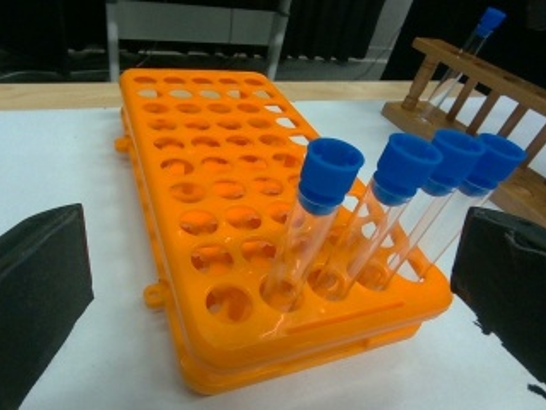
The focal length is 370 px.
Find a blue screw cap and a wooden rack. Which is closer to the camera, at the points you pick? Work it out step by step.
Blue screw cap: at (459, 147), depth ≈ 12.2 cm
Wooden rack: at (529, 195), depth ≈ 31.2 cm
Compare the depths: 12.2 < 31.2
Closer to the camera: blue screw cap
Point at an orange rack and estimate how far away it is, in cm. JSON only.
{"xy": [215, 139], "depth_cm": 23.3}
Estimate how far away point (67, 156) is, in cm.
27.4
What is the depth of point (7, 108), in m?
0.35
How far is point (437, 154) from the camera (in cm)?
11.1
